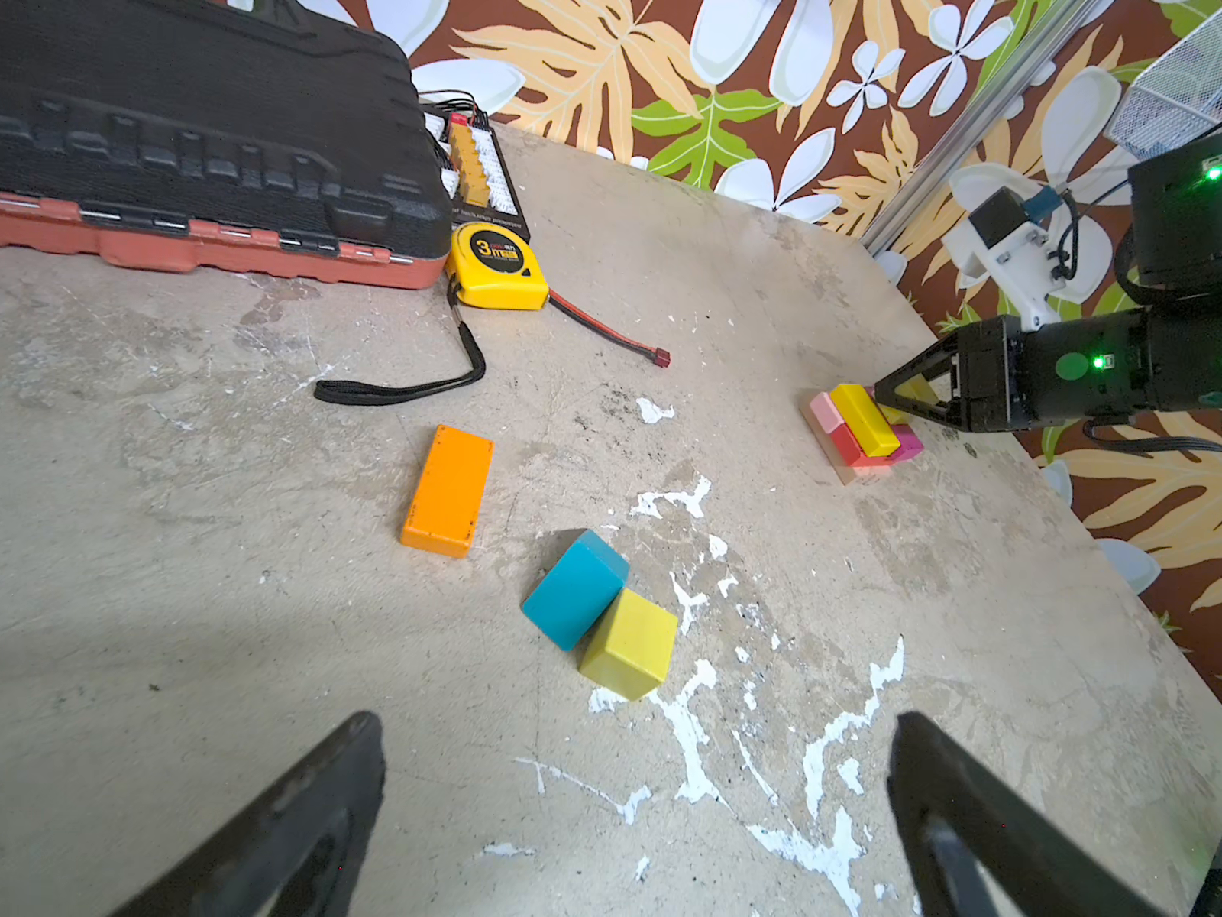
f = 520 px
With the yellow brick seen at (856, 406) as the reference, the yellow cube seen at (627, 657) lies to the left in the picture.
Pushing the yellow cube seen at (627, 657) to the yellow brick seen at (856, 406) moves it, in depth from the camera, farther
The yellow cube seen at (627, 657) is the target; the vertical direction the yellow brick seen at (856, 406) needs to travel in the image is down.
